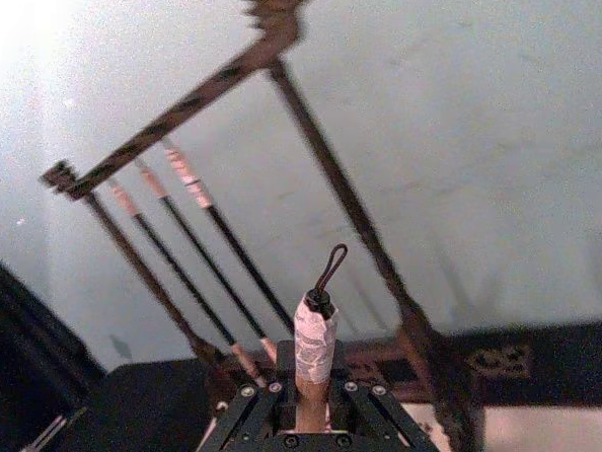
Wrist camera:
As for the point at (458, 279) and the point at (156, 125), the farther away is the point at (458, 279).
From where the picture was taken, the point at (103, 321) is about 81.0 cm away.
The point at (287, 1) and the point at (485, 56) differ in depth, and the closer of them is the point at (287, 1).
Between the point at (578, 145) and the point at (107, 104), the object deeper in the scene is the point at (107, 104).
